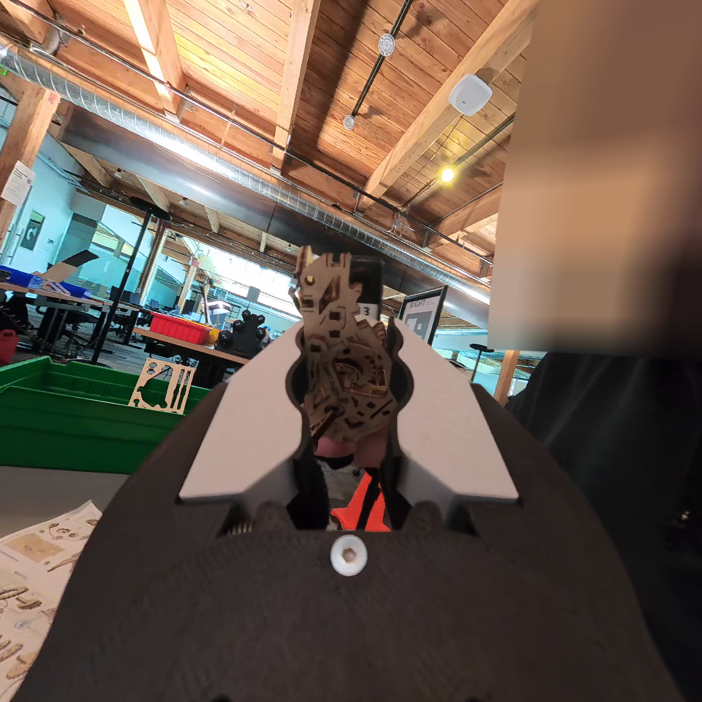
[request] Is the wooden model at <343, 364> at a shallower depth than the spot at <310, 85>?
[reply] yes
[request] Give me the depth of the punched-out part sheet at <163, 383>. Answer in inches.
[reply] roughly 23.6 inches
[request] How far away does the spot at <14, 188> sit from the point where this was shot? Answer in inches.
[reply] roughly 124.7 inches
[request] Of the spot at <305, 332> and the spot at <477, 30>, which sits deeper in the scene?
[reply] the spot at <477, 30>
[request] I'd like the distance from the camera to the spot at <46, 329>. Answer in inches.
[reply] roughly 127.7 inches
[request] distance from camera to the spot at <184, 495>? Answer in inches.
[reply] roughly 2.4 inches
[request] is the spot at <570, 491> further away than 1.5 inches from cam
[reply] yes
